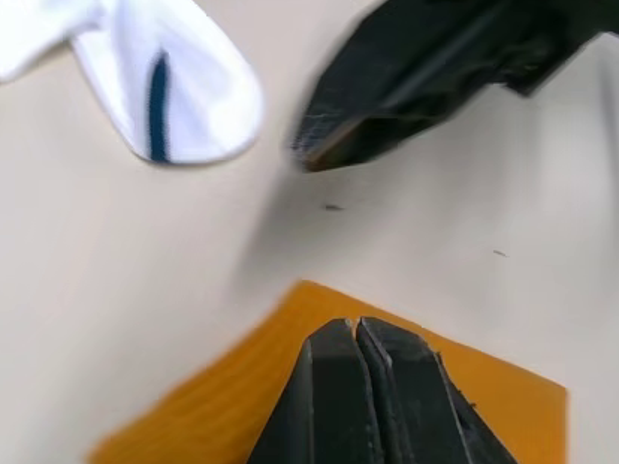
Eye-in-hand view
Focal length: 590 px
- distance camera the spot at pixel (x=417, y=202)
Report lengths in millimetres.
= 218
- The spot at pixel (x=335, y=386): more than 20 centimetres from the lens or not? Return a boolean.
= false
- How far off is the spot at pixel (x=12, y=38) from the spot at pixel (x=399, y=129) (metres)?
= 0.188
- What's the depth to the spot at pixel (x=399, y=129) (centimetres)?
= 15.6
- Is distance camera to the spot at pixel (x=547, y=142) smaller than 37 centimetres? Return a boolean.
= true
